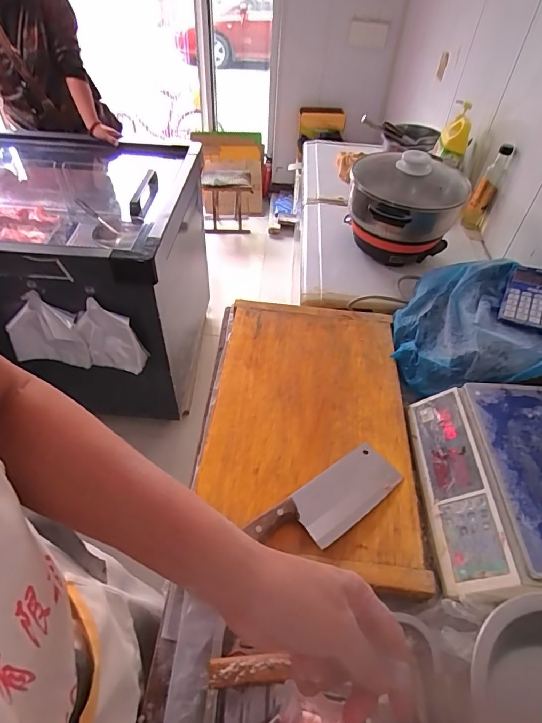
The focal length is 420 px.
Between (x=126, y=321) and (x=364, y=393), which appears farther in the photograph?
(x=126, y=321)

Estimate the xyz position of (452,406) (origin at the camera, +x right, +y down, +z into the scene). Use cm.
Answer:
(32.9, 8.1, 75.2)

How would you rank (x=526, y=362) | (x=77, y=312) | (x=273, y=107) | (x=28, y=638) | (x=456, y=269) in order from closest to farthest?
1. (x=28, y=638)
2. (x=526, y=362)
3. (x=456, y=269)
4. (x=77, y=312)
5. (x=273, y=107)

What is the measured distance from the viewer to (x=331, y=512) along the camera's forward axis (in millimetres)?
630

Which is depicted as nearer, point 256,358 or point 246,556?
point 246,556

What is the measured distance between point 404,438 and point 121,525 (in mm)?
551

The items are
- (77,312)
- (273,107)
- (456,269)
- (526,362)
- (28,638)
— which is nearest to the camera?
(28,638)

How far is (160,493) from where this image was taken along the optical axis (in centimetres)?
32.2

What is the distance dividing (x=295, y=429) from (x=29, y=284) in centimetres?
90.7

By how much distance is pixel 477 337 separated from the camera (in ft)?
2.539

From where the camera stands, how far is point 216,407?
750mm

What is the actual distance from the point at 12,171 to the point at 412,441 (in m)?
1.851

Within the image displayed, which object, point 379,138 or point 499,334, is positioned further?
point 379,138

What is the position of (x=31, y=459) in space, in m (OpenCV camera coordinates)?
(-0.183, 0.075, 0.317)

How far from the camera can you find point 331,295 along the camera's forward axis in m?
1.028

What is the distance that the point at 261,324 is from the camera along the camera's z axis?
3.035ft

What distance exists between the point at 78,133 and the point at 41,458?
5.528ft

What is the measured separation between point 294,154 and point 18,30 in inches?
61.23

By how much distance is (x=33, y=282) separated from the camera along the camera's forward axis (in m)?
1.161

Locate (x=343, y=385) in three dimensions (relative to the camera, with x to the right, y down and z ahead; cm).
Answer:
(14.3, 4.7, 82.0)

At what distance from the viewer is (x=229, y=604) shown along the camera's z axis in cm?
29.5

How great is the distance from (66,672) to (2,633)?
3.41 inches

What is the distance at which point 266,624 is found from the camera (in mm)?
288
